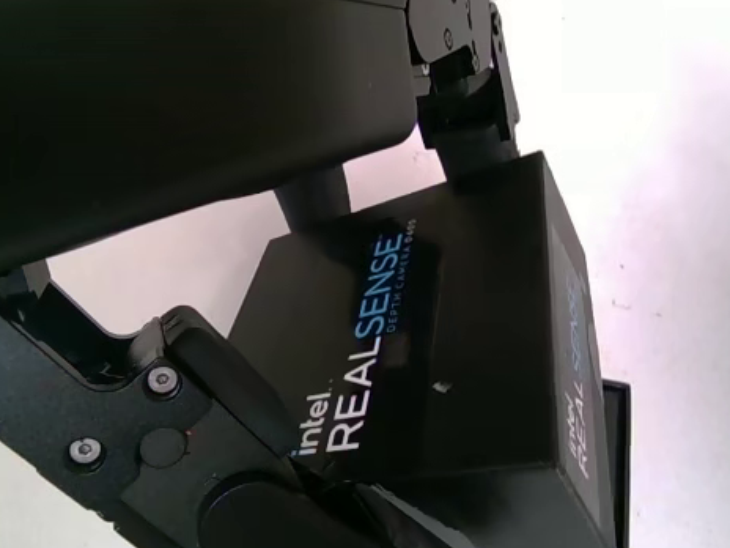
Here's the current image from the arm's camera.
Input: What's the range from the camera to the point at (655,188)?
1. 25.7 centimetres 2. 121.2 centimetres 3. 55.9 centimetres 4. 263.0 centimetres
Output: 1. 25.7 centimetres
Input: How far away from the viewer does the point at (682,536) sit?
1. 20.6 centimetres 2. 39.9 centimetres 3. 77.5 centimetres 4. 10.6 centimetres
Output: 1. 20.6 centimetres
Input: Which one's nearer, the point at (664,531) or the point at (420,164)?
1. the point at (420,164) 2. the point at (664,531)
Output: 2. the point at (664,531)
Input: distance camera the point at (639,303)
1. 45.4 centimetres 2. 86.6 centimetres 3. 12.4 centimetres 4. 23.8 centimetres
Output: 4. 23.8 centimetres
Input: How much distance separates the camera from the point at (633,252)?
1. 81.7 centimetres 2. 24.5 centimetres 3. 54.7 centimetres 4. 36.6 centimetres
Output: 2. 24.5 centimetres
